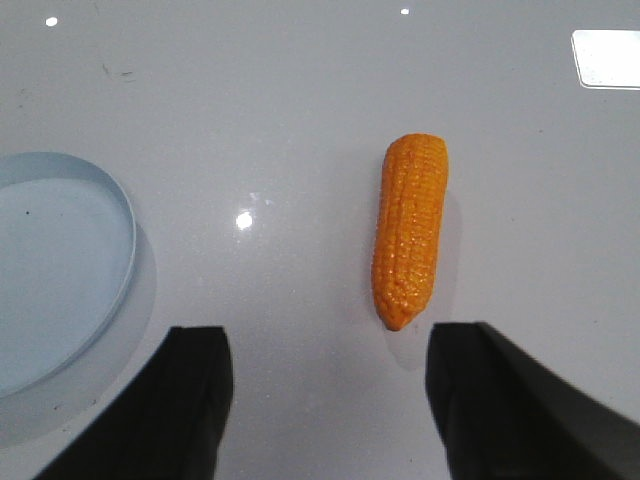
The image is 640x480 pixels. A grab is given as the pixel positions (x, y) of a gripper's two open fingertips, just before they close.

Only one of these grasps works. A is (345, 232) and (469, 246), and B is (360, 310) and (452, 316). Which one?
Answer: A

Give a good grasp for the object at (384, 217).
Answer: [[359, 231], [454, 241]]

